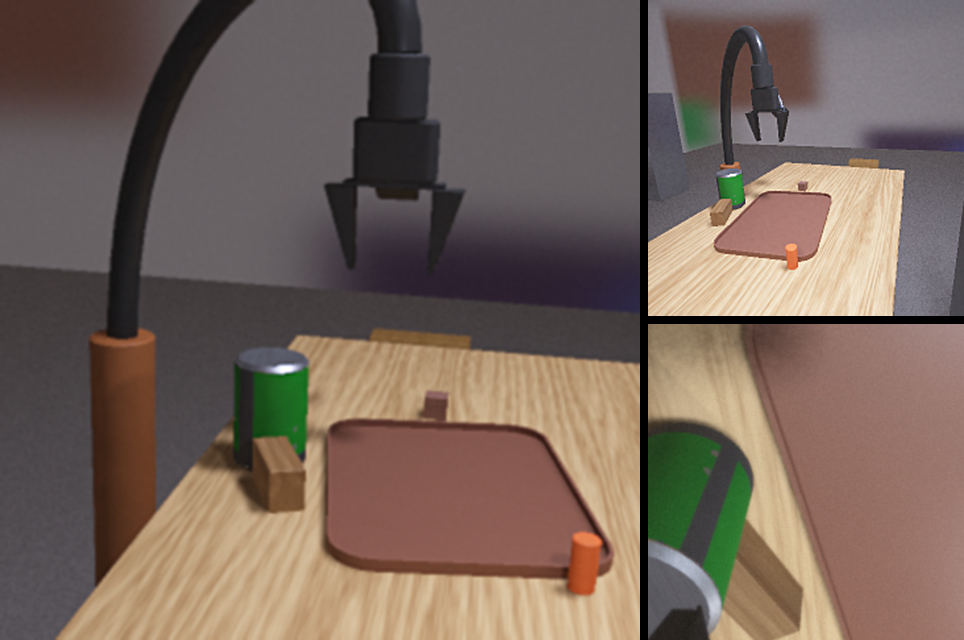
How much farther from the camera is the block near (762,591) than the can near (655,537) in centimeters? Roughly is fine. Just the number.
10

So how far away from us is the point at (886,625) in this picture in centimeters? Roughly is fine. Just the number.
37

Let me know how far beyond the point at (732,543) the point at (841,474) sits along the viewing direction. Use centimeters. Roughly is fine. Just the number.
6

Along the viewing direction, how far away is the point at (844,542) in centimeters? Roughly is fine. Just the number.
33

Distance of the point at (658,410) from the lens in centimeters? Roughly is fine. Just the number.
29

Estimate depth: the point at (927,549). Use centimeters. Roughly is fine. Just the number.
33

